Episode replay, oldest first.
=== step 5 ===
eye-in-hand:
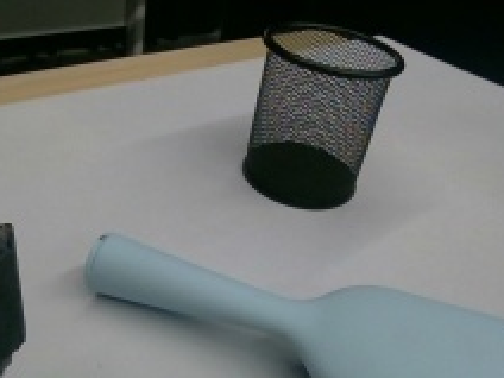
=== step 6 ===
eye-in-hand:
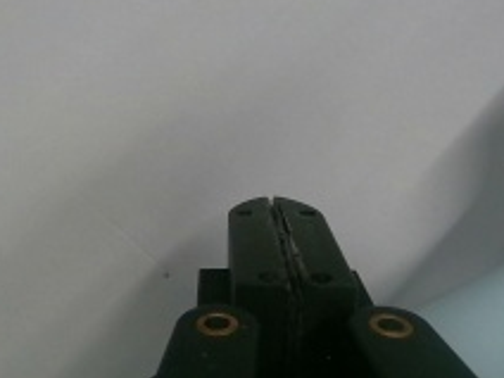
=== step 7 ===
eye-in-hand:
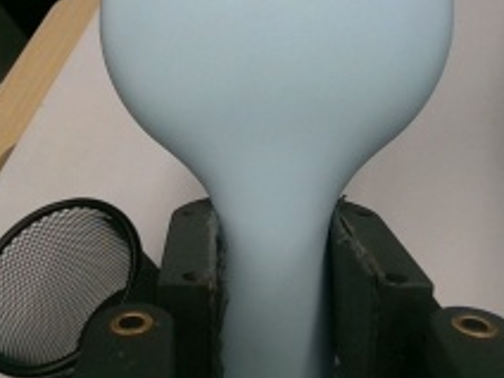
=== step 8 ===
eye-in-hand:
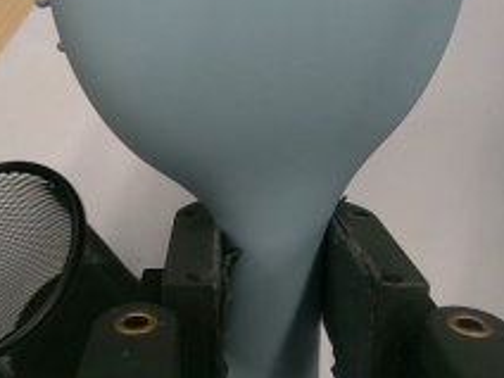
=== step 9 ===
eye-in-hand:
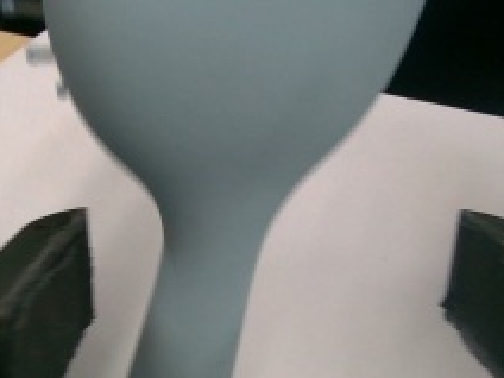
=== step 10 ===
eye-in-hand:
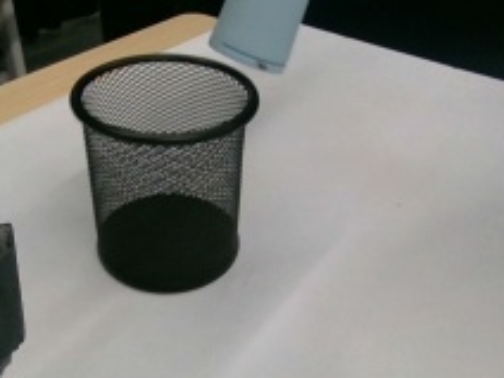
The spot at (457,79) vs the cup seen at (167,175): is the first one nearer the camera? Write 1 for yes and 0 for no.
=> 0
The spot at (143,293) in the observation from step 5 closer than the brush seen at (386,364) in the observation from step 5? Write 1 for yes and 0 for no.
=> 0
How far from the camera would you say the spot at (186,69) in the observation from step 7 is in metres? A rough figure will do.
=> I'd estimate 0.08 m.
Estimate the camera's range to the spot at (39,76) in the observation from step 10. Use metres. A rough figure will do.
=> I'd say 0.51 m.
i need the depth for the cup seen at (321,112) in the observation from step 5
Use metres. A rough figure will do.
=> 0.31 m, roughly.
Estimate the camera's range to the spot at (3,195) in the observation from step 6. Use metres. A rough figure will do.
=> It's roughly 0.13 m from the lens.
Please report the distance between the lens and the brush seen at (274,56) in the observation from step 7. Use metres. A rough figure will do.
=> I'd say 0.08 m.
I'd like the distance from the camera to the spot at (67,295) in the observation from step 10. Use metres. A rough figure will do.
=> 0.27 m, roughly.
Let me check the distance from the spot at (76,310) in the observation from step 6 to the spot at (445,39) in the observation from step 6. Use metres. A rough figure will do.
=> It's about 0.12 m.
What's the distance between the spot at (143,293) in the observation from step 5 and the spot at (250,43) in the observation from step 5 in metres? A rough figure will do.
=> About 0.51 m apart.
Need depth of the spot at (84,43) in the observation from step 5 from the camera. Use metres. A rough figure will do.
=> Close to 2.19 m.
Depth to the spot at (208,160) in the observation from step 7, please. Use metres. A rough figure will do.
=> I'd estimate 0.09 m.
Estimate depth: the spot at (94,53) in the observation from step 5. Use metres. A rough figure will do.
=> I'd say 2.19 m.
